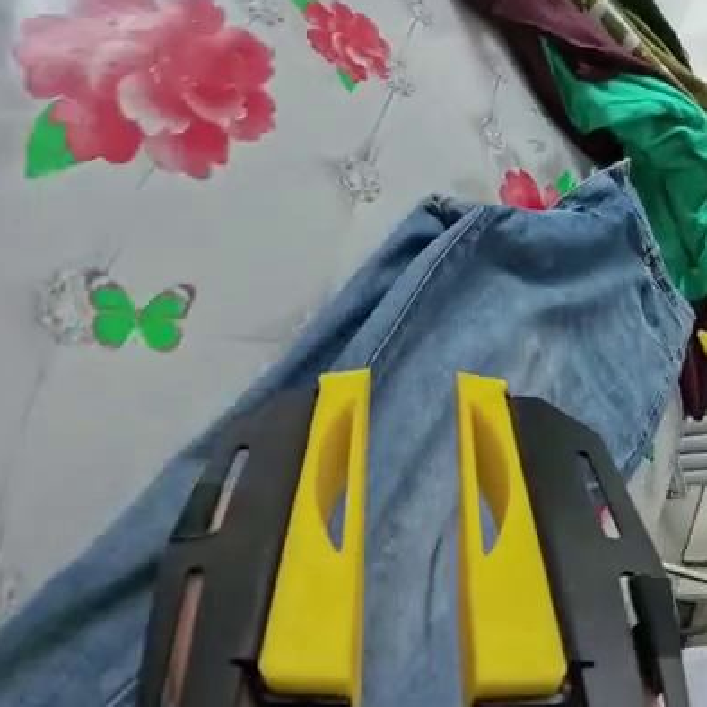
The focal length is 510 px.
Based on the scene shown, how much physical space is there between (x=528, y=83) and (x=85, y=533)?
603 millimetres

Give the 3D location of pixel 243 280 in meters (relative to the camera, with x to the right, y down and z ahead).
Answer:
(-0.055, -0.036, 0.249)

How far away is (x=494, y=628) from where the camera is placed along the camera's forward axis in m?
0.063

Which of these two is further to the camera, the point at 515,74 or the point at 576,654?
the point at 515,74

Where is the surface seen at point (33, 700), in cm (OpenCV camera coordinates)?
(-12.3, 12.3, 13.9)

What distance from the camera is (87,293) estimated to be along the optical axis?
0.653ft

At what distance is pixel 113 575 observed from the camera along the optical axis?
0.171 metres

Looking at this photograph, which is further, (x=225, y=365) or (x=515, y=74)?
(x=515, y=74)

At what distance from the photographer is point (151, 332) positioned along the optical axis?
0.702 ft

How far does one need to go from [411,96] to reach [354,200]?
0.442 ft

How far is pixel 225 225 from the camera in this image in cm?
24.9

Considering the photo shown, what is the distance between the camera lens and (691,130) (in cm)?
52.6

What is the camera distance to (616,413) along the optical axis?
1.318 ft

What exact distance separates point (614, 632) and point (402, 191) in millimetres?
320

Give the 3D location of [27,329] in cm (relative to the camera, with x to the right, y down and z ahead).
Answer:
(-13.0, -1.1, 18.1)

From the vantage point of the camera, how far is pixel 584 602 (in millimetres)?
65

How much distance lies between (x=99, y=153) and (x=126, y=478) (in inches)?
5.71

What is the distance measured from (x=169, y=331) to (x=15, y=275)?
0.071 metres

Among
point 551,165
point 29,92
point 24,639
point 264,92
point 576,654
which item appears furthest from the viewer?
point 551,165

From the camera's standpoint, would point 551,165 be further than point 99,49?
Yes

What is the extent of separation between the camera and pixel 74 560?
16.9 cm

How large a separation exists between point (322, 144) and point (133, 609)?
0.269 metres

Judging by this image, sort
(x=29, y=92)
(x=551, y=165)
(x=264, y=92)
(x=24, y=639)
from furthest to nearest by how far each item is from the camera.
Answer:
1. (x=551, y=165)
2. (x=264, y=92)
3. (x=29, y=92)
4. (x=24, y=639)
